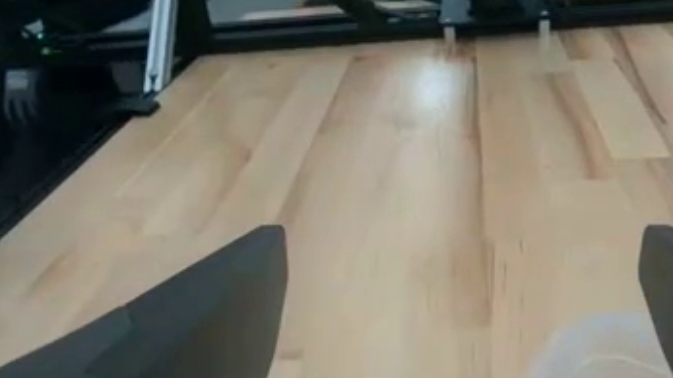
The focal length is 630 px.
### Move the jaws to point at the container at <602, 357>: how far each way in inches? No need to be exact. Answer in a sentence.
The gripper is lined up with the container at <602, 357> once it moves 2 inches right and 4 inches down.

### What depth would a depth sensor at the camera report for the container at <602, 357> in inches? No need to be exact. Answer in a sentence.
The estimated depth of the container at <602, 357> from the camera is 9 inches.

